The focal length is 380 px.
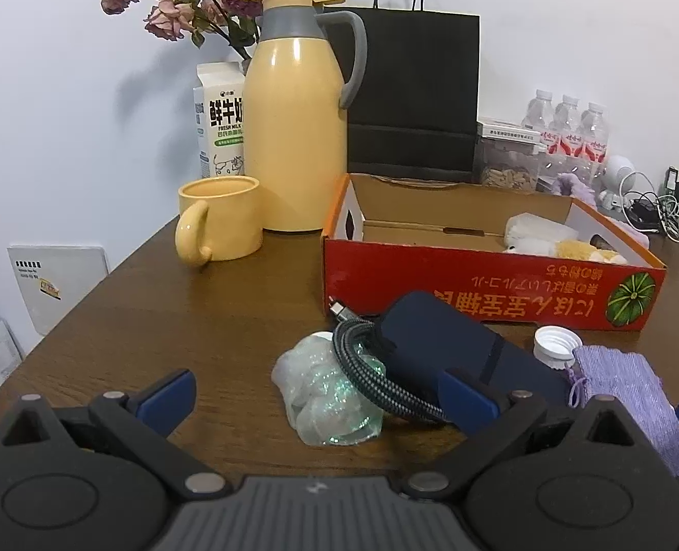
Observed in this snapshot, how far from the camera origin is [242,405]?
0.749ft

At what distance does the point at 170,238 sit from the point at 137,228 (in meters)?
0.415

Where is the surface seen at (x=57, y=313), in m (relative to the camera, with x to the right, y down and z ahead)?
(-0.850, 0.116, 0.922)

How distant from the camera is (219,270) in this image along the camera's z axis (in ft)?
1.285

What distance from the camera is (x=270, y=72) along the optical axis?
0.402 meters

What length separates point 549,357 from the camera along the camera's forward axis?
0.252 m

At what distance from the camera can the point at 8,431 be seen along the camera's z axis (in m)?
0.058

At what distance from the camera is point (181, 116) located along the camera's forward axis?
677 millimetres

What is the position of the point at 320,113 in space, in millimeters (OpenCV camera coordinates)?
(-21, -193, 425)

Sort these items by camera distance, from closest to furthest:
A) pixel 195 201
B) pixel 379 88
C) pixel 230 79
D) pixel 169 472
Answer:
pixel 169 472, pixel 195 201, pixel 230 79, pixel 379 88

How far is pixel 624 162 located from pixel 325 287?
70.4 centimetres

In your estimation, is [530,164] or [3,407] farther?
[530,164]

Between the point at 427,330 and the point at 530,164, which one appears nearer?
the point at 427,330

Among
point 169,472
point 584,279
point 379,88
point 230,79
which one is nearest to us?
point 169,472

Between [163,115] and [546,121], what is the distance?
2.485 ft

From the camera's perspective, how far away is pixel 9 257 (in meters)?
0.851

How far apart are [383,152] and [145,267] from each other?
39.6cm

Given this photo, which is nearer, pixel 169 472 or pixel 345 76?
pixel 169 472

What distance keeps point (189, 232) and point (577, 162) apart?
0.688 meters

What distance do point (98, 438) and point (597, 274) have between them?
0.342m

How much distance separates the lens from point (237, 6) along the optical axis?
1.361ft

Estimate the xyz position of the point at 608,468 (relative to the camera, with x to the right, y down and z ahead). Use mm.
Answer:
(53, 37, 53)

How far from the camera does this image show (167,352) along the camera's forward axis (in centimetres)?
27.1
